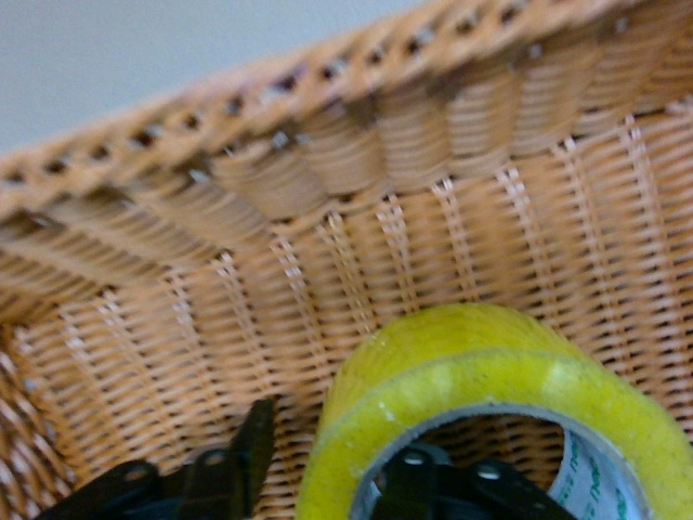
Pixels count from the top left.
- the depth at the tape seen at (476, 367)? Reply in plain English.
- Roughly 9.6 cm from the viewpoint.
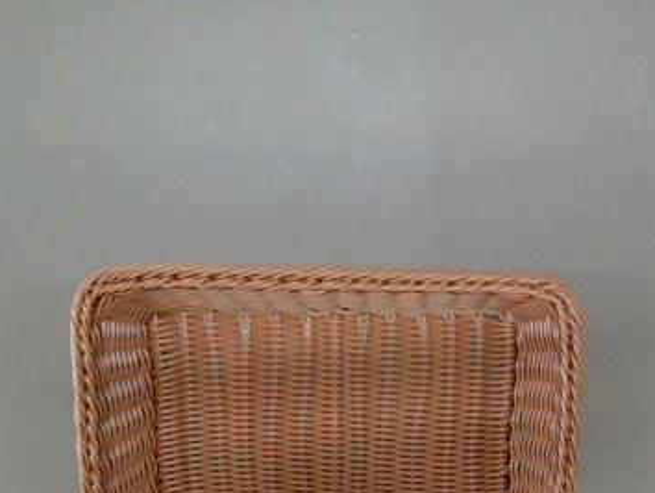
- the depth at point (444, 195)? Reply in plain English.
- Roughly 52.7 cm from the viewpoint.
